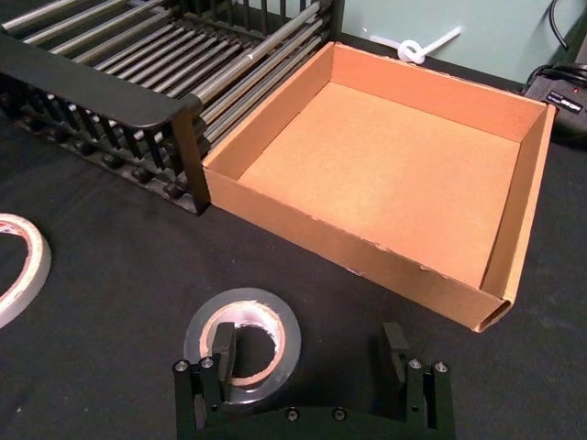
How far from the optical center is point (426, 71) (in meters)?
0.316

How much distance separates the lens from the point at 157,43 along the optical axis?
0.397 m

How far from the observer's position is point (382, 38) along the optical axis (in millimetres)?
425

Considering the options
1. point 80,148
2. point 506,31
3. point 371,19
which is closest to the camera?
point 80,148

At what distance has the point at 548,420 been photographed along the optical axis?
0.600ft

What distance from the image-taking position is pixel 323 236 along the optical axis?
0.225 m

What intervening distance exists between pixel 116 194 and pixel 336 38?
252mm

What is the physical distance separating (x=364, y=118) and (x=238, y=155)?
13.3cm

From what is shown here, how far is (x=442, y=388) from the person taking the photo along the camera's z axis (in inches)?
5.72

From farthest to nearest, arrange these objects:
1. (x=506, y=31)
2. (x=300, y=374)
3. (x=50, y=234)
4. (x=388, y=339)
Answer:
(x=506, y=31)
(x=50, y=234)
(x=300, y=374)
(x=388, y=339)

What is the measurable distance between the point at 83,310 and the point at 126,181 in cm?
11.0

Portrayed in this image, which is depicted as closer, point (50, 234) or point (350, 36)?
point (50, 234)

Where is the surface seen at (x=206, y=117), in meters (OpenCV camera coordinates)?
(-0.058, -0.070, 0.233)

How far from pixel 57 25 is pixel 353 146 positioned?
285 millimetres

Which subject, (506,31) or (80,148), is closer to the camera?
(80,148)

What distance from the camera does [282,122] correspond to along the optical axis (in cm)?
31.3

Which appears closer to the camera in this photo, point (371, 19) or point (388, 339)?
point (388, 339)

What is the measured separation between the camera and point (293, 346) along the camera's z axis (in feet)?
0.625

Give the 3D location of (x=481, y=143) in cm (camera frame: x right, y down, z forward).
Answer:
(16.2, -7.2, 31.5)

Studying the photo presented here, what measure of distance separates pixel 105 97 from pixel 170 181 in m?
0.075

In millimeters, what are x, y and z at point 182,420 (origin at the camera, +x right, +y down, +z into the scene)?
(-42, 73, 135)

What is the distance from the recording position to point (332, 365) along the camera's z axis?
199 mm

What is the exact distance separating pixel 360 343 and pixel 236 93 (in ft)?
0.607
